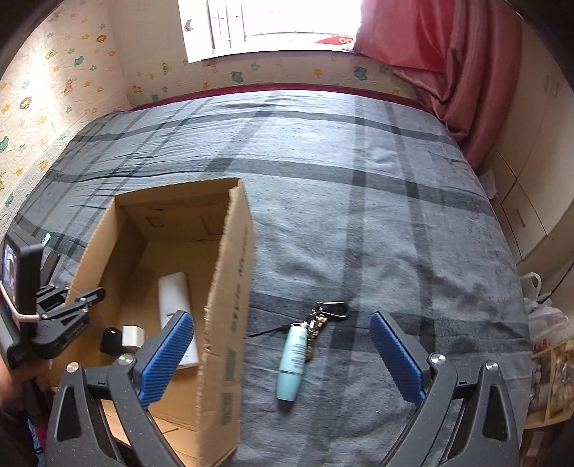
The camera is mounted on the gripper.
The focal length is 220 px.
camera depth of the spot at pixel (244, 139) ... 53cm.
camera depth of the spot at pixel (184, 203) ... 28cm.
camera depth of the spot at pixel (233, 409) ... 17cm.
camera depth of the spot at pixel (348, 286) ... 28cm.
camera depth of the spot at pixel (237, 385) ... 20cm.
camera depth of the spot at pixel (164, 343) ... 8cm.
